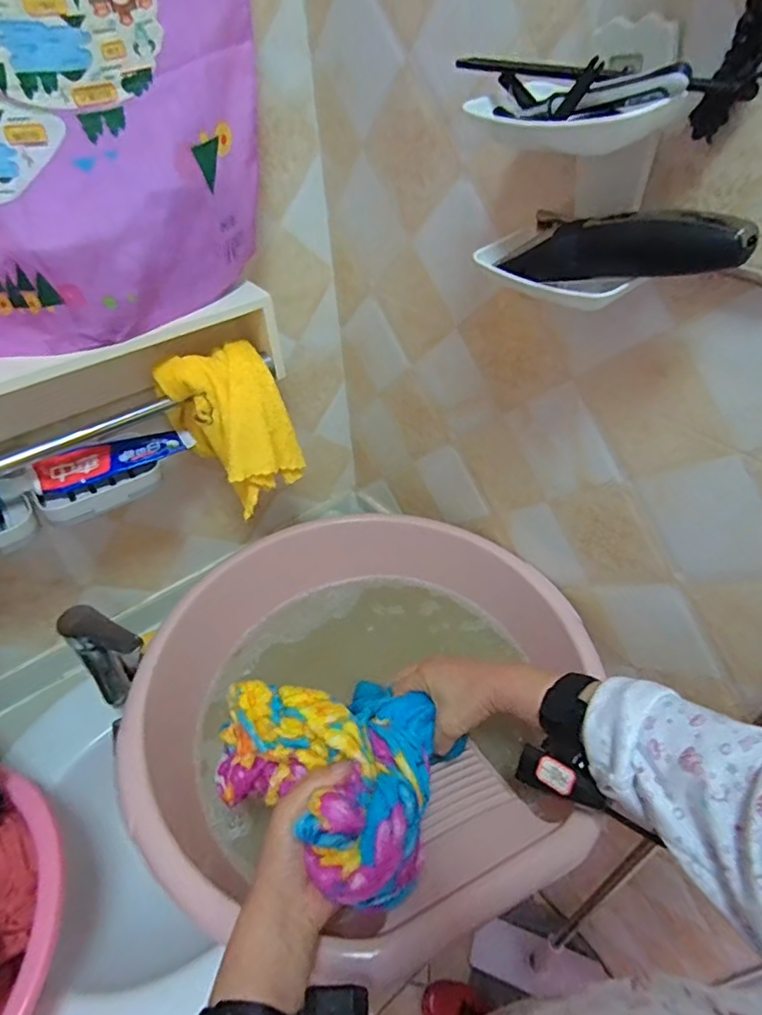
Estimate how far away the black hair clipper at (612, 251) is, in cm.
35.5
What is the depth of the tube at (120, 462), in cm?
60.0
